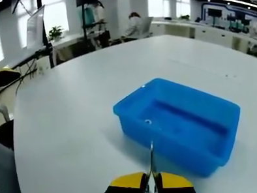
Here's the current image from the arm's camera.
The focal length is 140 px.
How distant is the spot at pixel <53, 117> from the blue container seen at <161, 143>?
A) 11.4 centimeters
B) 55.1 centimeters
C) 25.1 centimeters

C)

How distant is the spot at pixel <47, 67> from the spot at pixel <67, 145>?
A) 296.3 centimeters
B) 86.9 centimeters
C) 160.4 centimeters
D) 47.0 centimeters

D)

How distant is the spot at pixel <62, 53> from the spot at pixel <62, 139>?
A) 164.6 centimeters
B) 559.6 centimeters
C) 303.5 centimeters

C)

